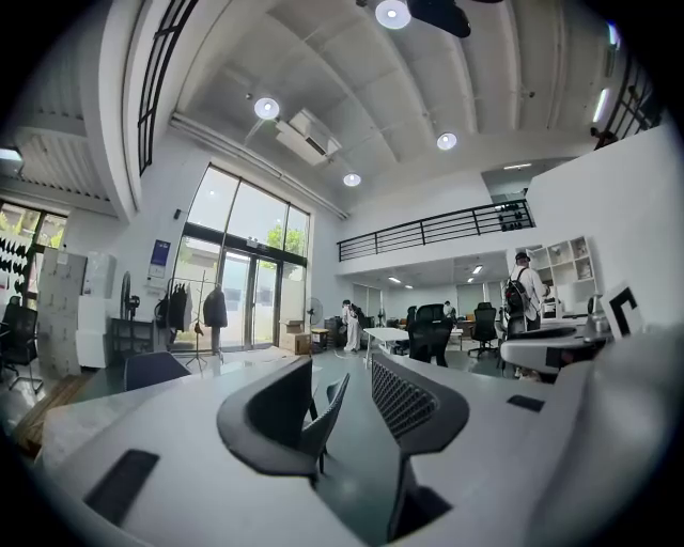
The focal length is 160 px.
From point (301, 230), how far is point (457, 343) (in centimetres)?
655.5

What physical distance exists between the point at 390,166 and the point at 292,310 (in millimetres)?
6097

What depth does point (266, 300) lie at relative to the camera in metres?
4.165

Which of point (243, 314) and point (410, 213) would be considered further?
point (410, 213)

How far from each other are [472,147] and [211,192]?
7646 millimetres

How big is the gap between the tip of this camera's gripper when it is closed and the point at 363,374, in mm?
3016

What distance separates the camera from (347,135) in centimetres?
404.4

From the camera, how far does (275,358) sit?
3225 mm

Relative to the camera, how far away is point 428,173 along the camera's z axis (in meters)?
4.545

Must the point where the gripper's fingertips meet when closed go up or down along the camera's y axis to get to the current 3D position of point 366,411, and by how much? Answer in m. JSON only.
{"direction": "down", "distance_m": 1.432}

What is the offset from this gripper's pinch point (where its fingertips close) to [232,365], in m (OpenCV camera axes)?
(-0.751, 0.545, 0.783)

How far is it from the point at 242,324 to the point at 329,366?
7.805 ft

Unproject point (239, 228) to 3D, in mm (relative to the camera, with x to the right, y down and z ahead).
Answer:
(-2642, -1277, 3685)

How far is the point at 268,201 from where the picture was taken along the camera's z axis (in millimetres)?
4459

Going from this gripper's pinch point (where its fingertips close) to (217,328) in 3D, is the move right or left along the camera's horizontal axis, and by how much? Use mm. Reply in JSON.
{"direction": "left", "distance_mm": 2801}

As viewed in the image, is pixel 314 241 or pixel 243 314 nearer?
pixel 243 314

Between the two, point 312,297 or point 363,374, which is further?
point 312,297

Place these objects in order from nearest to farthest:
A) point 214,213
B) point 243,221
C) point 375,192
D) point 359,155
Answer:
1. point 214,213
2. point 243,221
3. point 359,155
4. point 375,192

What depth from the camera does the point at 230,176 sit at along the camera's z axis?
3.454m

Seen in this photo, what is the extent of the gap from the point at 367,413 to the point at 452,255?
4.174m

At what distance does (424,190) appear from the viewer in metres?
4.621

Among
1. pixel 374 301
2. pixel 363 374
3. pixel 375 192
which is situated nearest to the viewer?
pixel 363 374

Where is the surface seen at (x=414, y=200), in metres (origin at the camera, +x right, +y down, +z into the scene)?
(2.367, -2.559, 4.819)

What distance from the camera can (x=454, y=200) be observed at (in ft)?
13.177

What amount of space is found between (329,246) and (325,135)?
3674 mm

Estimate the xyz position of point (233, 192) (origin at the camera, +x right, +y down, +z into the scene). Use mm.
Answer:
(-2892, -2254, 3548)

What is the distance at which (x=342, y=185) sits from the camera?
5.979m
